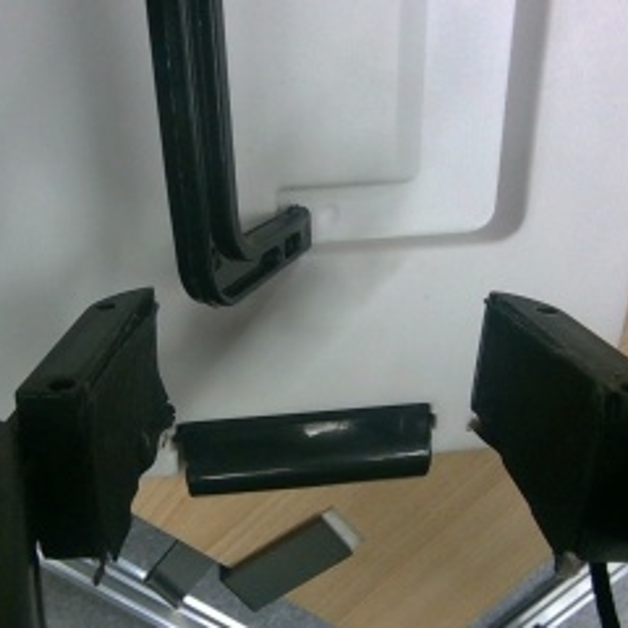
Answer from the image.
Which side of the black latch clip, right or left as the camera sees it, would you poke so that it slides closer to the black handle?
right
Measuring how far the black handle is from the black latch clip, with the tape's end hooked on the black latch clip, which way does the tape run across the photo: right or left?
left
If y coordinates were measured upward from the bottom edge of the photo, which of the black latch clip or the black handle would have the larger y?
the black handle
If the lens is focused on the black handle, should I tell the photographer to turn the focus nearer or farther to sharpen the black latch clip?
farther
